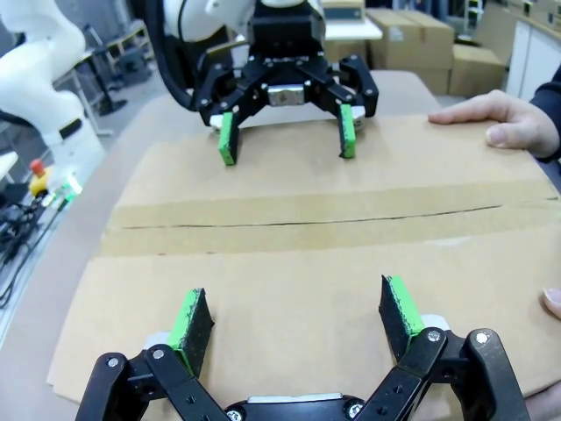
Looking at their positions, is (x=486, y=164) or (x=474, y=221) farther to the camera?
(x=486, y=164)

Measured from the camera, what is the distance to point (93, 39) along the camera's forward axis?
301.4 cm

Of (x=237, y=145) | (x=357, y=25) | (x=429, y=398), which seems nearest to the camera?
(x=429, y=398)

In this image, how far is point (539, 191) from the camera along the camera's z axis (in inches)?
6.75

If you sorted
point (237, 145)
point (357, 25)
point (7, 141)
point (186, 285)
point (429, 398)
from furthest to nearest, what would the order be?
point (7, 141)
point (357, 25)
point (237, 145)
point (186, 285)
point (429, 398)

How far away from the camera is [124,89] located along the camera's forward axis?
345.0 cm

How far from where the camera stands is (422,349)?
0.274 ft

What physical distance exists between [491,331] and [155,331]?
0.143m

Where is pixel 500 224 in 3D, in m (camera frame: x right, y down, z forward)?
(0.130, 0.005, 0.159)

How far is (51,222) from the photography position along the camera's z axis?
1.882 feet

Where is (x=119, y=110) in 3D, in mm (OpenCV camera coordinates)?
(-1678, -1100, 2927)

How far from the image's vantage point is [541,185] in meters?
0.175

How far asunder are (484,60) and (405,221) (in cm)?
283.6

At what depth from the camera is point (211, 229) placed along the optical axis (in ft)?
0.610

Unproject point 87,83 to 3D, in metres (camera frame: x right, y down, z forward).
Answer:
(-2.090, -1.434, 2.811)

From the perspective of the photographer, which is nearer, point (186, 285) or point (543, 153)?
point (186, 285)

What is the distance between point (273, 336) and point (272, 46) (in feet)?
0.752

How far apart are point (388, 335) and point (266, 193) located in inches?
4.65

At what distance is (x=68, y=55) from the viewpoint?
0.520 metres

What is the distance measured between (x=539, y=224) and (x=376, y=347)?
13.5 centimetres

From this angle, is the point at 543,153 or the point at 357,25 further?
the point at 357,25

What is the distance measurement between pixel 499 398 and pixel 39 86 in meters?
0.684

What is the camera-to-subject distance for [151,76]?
359.7 centimetres
